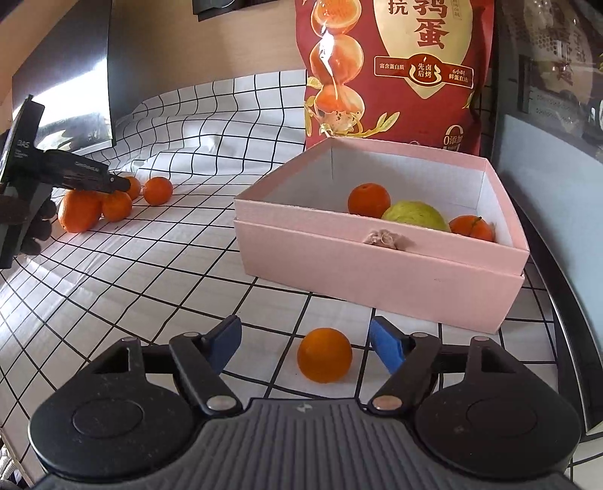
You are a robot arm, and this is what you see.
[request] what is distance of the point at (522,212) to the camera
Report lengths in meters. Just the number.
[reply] 0.210
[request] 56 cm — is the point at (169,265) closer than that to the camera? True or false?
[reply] True
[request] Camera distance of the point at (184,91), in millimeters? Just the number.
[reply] 476
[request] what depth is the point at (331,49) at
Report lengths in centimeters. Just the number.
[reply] 28.8
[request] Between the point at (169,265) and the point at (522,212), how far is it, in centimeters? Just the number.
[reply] 34.6
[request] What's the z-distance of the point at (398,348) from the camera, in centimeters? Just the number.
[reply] 9.6
